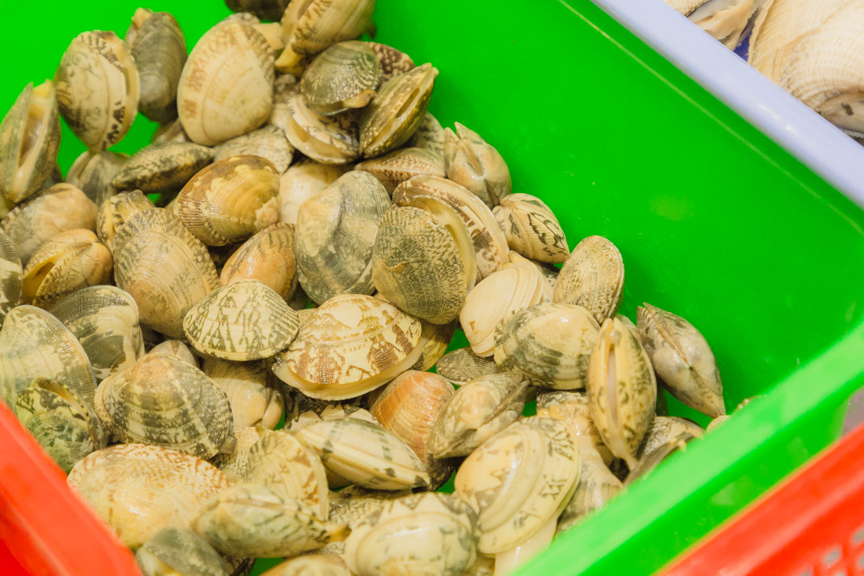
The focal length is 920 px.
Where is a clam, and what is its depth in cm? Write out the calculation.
Pixel: (145, 488)
Endpoints: (69, 484), (224, 490)
Size in pixels = sqrt((224 - 69)**2 + (490 - 484)**2) = 155 px
Actual size ~ 4.0 cm
Distance = focal length * actual size / size in pixels = 920 * 4.0 / 155 = 23.7 cm
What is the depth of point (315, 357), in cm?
26.5
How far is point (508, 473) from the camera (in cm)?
22.5
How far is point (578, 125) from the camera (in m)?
0.275
